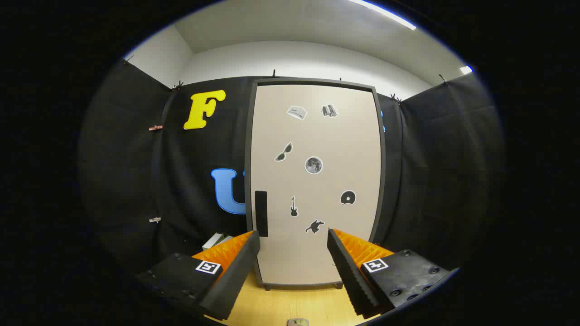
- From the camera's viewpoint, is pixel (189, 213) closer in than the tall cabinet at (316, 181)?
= no
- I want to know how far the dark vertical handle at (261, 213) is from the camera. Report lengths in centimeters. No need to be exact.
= 36
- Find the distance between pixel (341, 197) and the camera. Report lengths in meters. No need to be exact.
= 0.36
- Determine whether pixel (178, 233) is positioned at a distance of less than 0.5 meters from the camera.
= no
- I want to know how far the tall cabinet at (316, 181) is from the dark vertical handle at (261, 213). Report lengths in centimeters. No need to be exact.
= 17
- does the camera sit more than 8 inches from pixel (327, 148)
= yes
